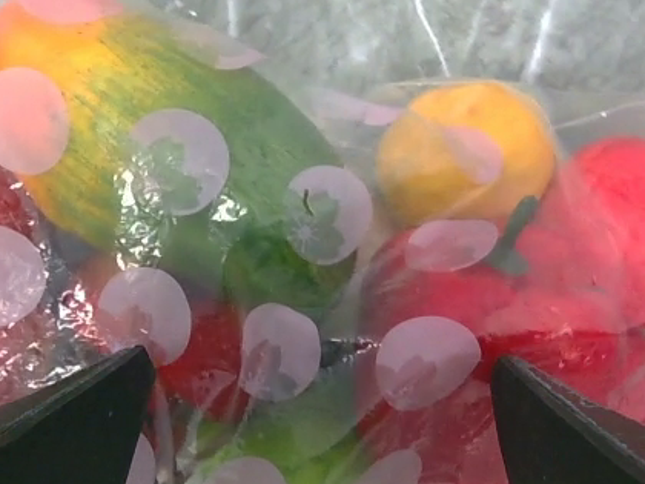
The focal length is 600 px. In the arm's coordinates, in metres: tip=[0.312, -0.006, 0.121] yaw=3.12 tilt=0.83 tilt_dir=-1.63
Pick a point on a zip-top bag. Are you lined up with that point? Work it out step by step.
Zip-top bag: at (315, 309)
Going straight down, the gripper lands at: (318, 366)
Gap right in the image ≈ -0.001 m
Gap up in the image ≈ 0.014 m
Image right, in the arm's axes = (cos(yaw), sin(yaw)) = (cos(3.12), sin(3.12)) = (-1.000, 0.022)
Image up, in the arm's axes = (-sin(yaw), cos(yaw)) = (-0.022, -1.000)
Move = gap right × image right + gap up × image up = -0.001 × (-1.000, 0.022) + 0.014 × (-0.022, -1.000) = (0.001, -0.014) m
New position = tip + move = (0.312, -0.006) + (0.001, -0.014) = (0.313, -0.020) m
Distance to move = √(0.001² + (-0.014)²) = 0.014 m
Lined up (within 0.02 m)? 0.014 < 0.02, so yes
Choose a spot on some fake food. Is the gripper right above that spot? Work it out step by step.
Fake food: at (177, 125)
Going straight down, the gripper lands at: (318, 366)
Gap right in the image ≈ -0.035 m
Gap up in the image ≈ 0.059 m
Image right, in the arm's axes = (cos(yaw), sin(yaw)) = (cos(3.12), sin(3.12)) = (-1.000, 0.022)
Image up, in the arm's axes = (-sin(yaw), cos(yaw)) = (-0.022, -1.000)
Move = gap right × image right + gap up × image up = -0.035 × (-1.000, 0.022) + 0.059 × (-0.022, -1.000) = (0.034, -0.060) m
New position = tip + move = (0.312, -0.006) + (0.034, -0.060) = (0.346, -0.066) m
Distance to move = √(0.034² + (-0.060)²) = 0.069 m
Lined up (within 0.02 m)? 0.069 ≥ 0.02, so no
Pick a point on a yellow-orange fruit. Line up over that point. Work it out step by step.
Yellow-orange fruit: at (466, 152)
Going straight down, the gripper lands at: (318, 366)
Gap right in the image ≈ 0.044 m
Gap up in the image ≈ 0.060 m
Image right, in the arm's axes = (cos(yaw), sin(yaw)) = (cos(3.12), sin(3.12)) = (-1.000, 0.022)
Image up, in the arm's axes = (-sin(yaw), cos(yaw)) = (-0.022, -1.000)
Move = gap right × image right + gap up × image up = 0.044 × (-1.000, 0.022) + 0.060 × (-0.022, -1.000) = (-0.045, -0.059) m
New position = tip + move = (0.312, -0.006) + (-0.045, -0.059) = (0.267, -0.065) m
Distance to move = √((-0.045)² + (-0.059)²) = 0.074 m
Lined up before the move (within 0.02 m)? 0.074 ≥ 0.02, so no
